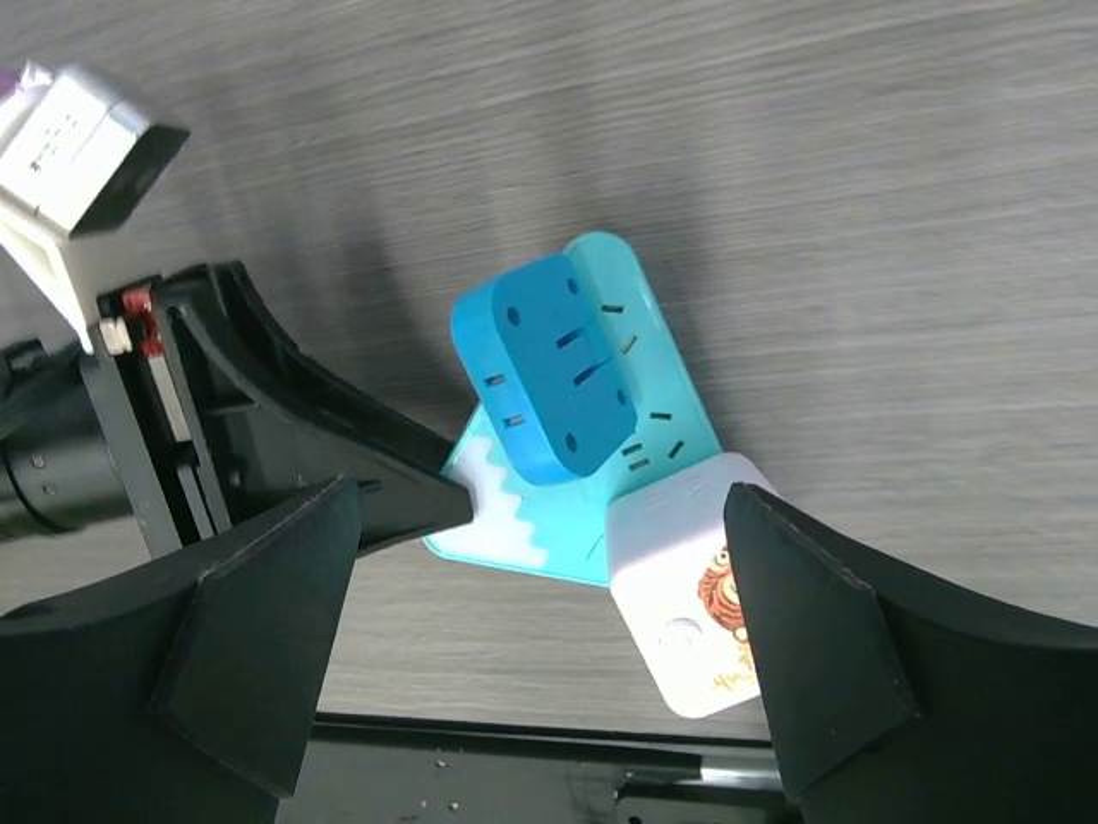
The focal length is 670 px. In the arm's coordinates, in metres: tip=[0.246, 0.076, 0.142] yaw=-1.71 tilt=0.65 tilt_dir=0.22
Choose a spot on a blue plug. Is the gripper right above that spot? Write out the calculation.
Blue plug: at (560, 378)
Going straight down, the gripper lands at: (591, 422)
Offset right in the picture ≈ -0.009 m
Offset up in the picture ≈ 0.014 m
Picture right, in the arm's axes = (cos(yaw), sin(yaw)) = (cos(-1.71), sin(-1.71)) = (-0.139, -0.990)
Picture up, in the arm's axes = (-sin(yaw), cos(yaw)) = (0.990, -0.139)
Move = offset right · picture right + offset up · picture up = -0.009 · (-0.139, -0.990) + 0.014 · (0.990, -0.139) = (0.015, 0.007) m
New position = tip + move = (0.246, 0.076) + (0.015, 0.007) = (0.261, 0.083) m
Distance to move = √(0.015² + 0.007²) = 0.017 m
Lined up (within 0.02 m)? 0.017 < 0.02, so yes
